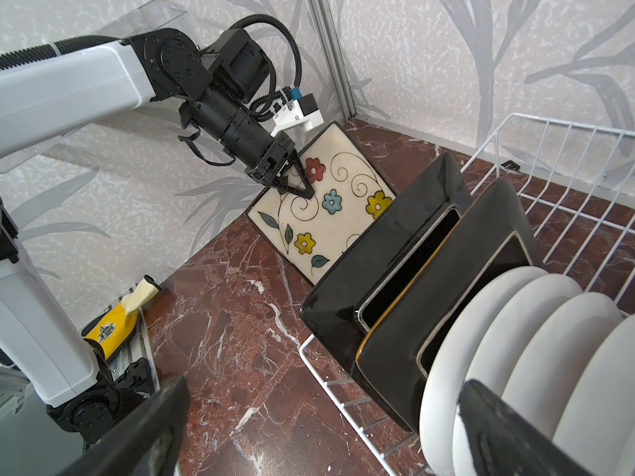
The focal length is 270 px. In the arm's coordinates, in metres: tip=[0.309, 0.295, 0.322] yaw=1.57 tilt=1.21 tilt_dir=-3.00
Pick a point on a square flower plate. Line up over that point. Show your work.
Square flower plate: pixel (312, 229)
Going straight down, the gripper lands at: (410, 459)
Error right in the picture ≈ -0.088 m
Error up in the picture ≈ 0.280 m
Picture right, in the arm's axes = (cos(yaw), sin(yaw)) = (cos(1.57), sin(1.57)) = (0.001, 1.000)
Picture up, in the arm's axes = (-sin(yaw), cos(yaw)) = (-1.000, 0.001)
Move = error right × picture right + error up × picture up = -0.088 × (0.001, 1.000) + 0.280 × (-1.000, 0.001) = (-0.280, -0.088) m
Goal = tip + move = (0.309, 0.295) + (-0.280, -0.088) = (0.029, 0.207) m
Length of the move = √((-0.280)² + (-0.088)²) = 0.294 m
Lined up to begin with (within 0.02 m)? 0.294 ≥ 0.02, so no
